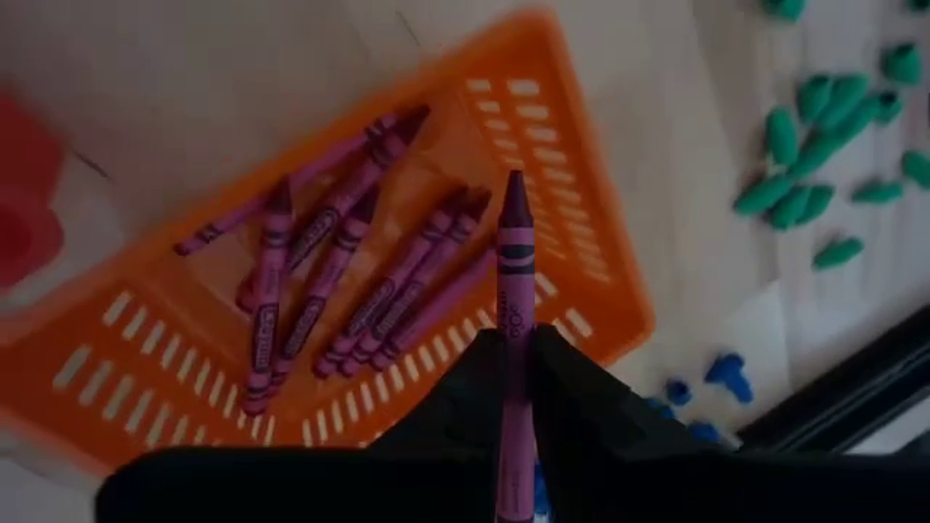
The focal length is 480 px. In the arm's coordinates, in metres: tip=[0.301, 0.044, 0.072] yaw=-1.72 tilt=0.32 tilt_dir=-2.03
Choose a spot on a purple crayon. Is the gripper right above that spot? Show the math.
Purple crayon: pixel (353, 227)
Where the gripper would land: (438, 227)
Error right in the image ≈ -0.030 m
Error up in the image ≈ 0.005 m
Image right, in the arm's axes = (cos(yaw), sin(yaw)) = (cos(-1.72), sin(-1.72)) = (-0.149, -0.989)
Image up, in the arm's axes = (-sin(yaw), cos(yaw)) = (0.989, -0.149)
Move = error right × image right + error up × image up = -0.030 × (-0.149, -0.989) + 0.005 × (0.989, -0.149) = (0.009, 0.029) m
Goal = tip + move = (0.301, 0.044) + (0.009, 0.029) = (0.310, 0.073) m
Distance to move = √(0.009² + 0.029²) = 0.030 m
Lined up (within 0.02 m)? 0.030 ≥ 0.02, so no
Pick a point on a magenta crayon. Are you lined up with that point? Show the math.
Magenta crayon: pixel (425, 318)
Where the gripper would land: (438, 227)
Error right in the image ≈ -0.006 m
Error up in the image ≈ -0.038 m
Image right, in the arm's axes = (cos(yaw), sin(yaw)) = (cos(-1.72), sin(-1.72)) = (-0.149, -0.989)
Image up, in the arm's axes = (-sin(yaw), cos(yaw)) = (0.989, -0.149)
Move = error right × image right + error up × image up = -0.006 × (-0.149, -0.989) + (-0.038) × (0.989, -0.149) = (-0.037, 0.012) m
Goal = tip + move = (0.301, 0.044) + (-0.037, 0.012) = (0.264, 0.056) m
Distance to move = √((-0.037)² + 0.012²) = 0.039 m
Lined up (within 0.02 m)? 0.039 ≥ 0.02, so no
